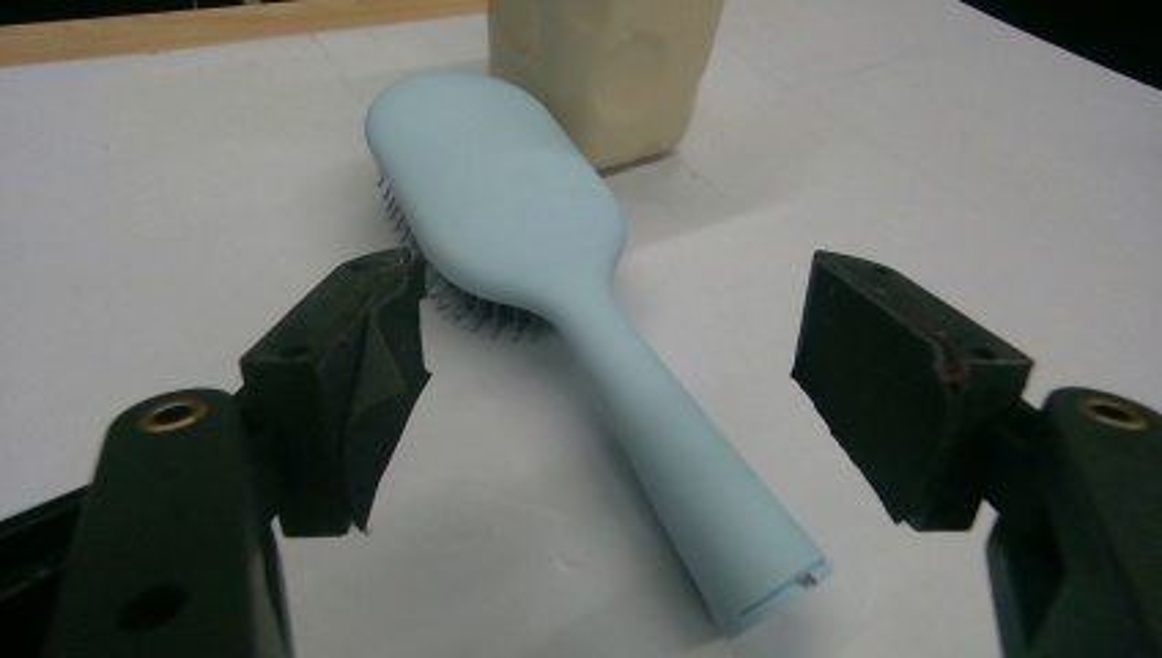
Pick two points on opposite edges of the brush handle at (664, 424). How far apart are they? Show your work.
Real size ≈ 10.1 cm
Opposite edges: (575, 285), (779, 604)
Apparent size = √((779 − 575)² + (604 − 285)²) = 379 px
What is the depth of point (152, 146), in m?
0.252
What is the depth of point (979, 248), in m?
0.277
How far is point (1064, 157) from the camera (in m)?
0.349
